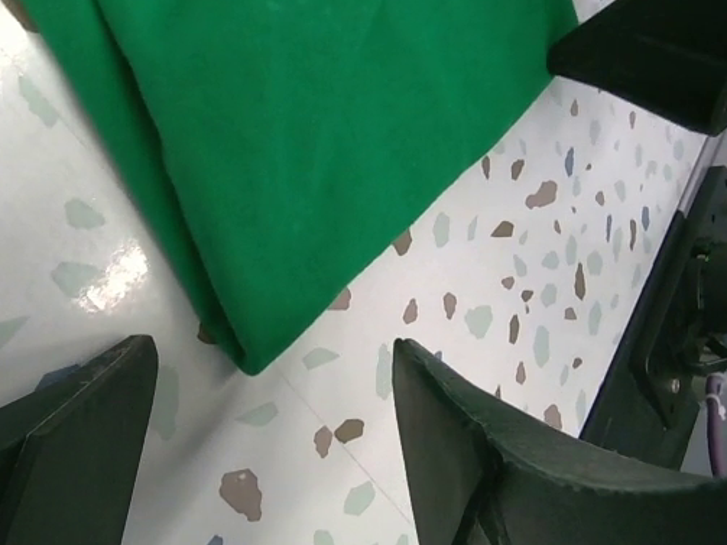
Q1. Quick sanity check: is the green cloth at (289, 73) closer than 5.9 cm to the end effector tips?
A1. No.

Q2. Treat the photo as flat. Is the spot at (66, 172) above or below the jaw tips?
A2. Above.

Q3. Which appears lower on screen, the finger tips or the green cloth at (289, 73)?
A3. The finger tips.

